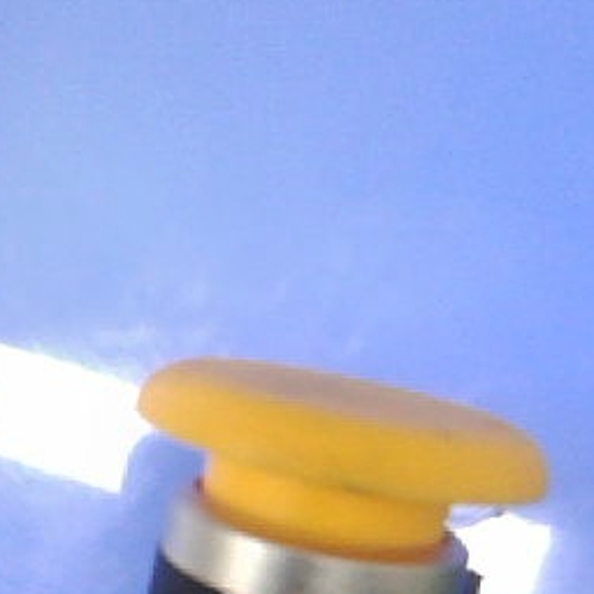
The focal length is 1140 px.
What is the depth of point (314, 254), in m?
0.177
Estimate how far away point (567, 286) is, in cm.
17.6
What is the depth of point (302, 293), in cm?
17.8
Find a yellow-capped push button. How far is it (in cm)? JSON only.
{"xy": [330, 462], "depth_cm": 10.3}
